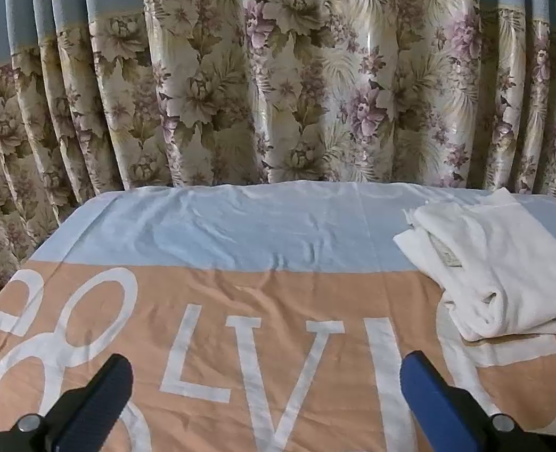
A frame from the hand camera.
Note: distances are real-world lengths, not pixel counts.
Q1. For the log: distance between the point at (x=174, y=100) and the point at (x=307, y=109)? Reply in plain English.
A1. Measured point to point, the point at (x=174, y=100) and the point at (x=307, y=109) are 30.3 cm apart.

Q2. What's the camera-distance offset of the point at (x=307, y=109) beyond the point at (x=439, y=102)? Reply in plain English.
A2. The range offset of the point at (x=307, y=109) beyond the point at (x=439, y=102) is 9.9 cm.

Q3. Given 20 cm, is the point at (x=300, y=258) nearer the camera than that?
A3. no

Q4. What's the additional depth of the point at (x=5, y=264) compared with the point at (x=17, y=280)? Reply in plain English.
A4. Relative to the camera, the point at (x=5, y=264) is deeper than the point at (x=17, y=280) by 68.5 cm.

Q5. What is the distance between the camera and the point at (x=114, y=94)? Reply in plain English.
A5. From the viewpoint of this photo, the point at (x=114, y=94) is 67.6 cm away.

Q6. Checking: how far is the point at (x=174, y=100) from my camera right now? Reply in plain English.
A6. The scene depth at the point at (x=174, y=100) is 64.3 cm.

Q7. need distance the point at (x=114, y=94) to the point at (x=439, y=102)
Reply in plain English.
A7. The distance from the point at (x=114, y=94) to the point at (x=439, y=102) is 75.3 cm.

